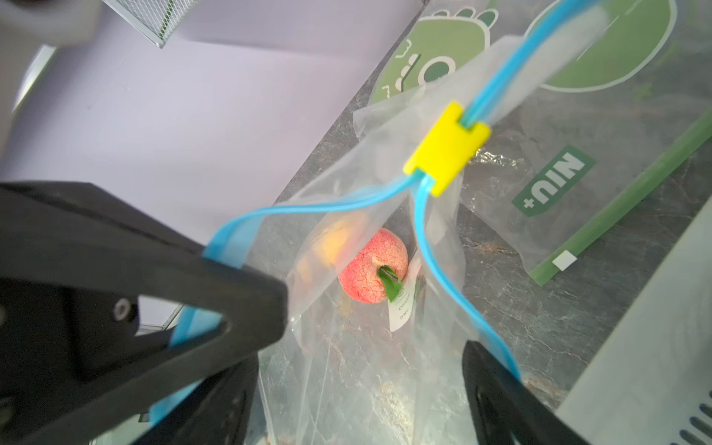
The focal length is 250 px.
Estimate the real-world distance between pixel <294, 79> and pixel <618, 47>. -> They're about 48.9 cm apart.
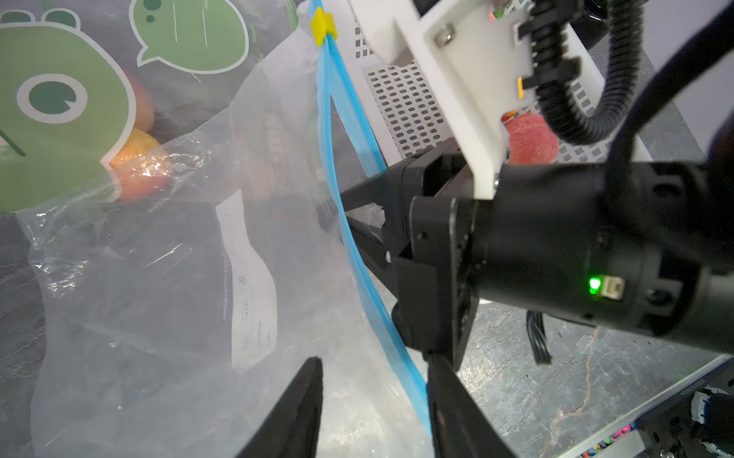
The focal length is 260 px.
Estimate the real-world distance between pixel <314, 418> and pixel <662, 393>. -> They're about 47.5 cm apart.
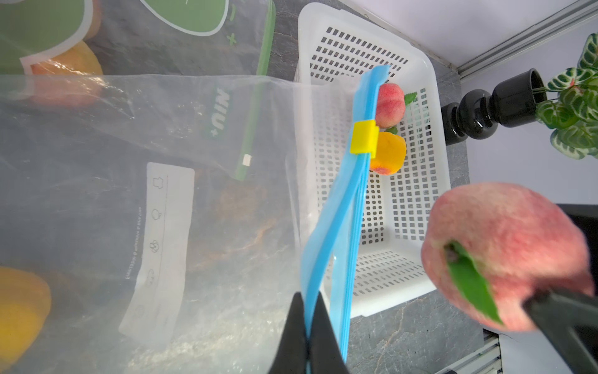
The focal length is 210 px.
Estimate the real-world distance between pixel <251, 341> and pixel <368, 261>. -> They're about 20.0 cm apart.
